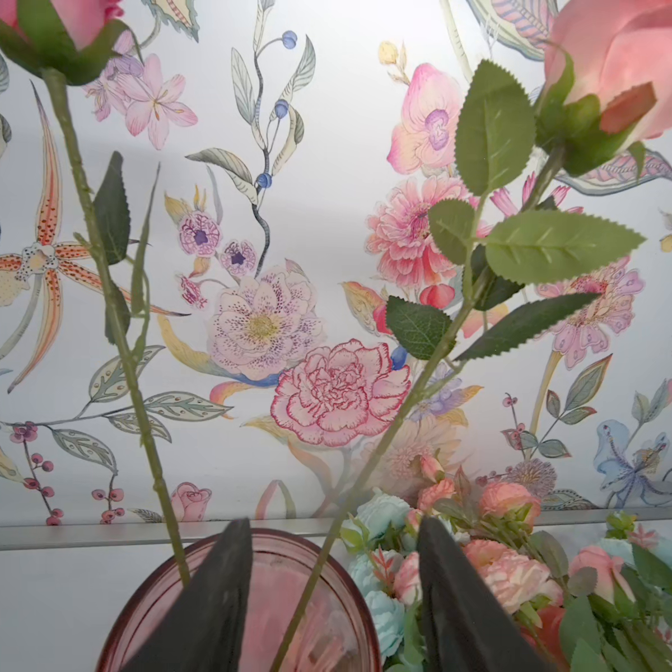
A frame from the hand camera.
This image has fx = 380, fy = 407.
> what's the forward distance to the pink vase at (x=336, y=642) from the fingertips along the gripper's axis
1.9 centimeters.
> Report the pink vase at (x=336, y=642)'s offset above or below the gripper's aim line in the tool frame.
Down by 8.5 centimeters.
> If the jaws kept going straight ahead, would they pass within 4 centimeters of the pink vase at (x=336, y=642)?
No.
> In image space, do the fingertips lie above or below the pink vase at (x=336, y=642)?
Above.
